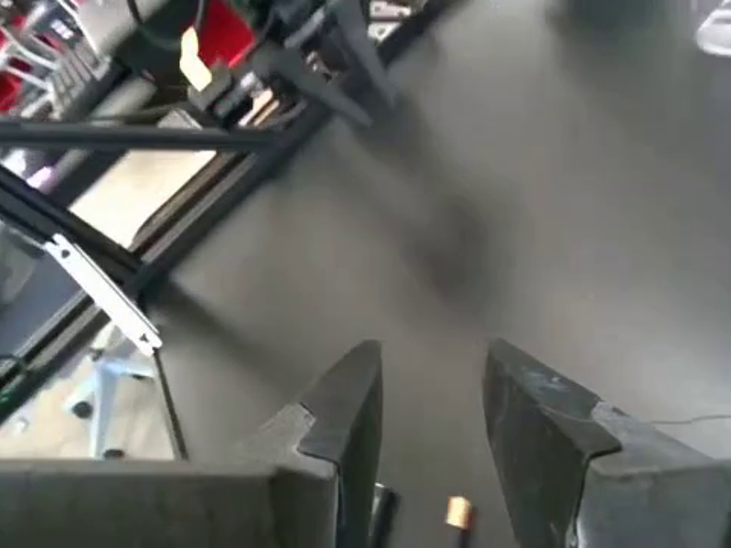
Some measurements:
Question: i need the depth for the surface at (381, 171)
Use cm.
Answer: 49.0 centimeters.

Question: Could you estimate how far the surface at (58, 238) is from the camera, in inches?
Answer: 20.6 inches.

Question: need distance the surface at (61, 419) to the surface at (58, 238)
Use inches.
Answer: 8.3 inches.

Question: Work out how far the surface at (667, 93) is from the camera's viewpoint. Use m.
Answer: 0.355 meters.

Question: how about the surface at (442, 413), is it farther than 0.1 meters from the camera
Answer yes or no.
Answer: Yes.

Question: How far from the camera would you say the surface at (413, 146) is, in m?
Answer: 0.484 meters.

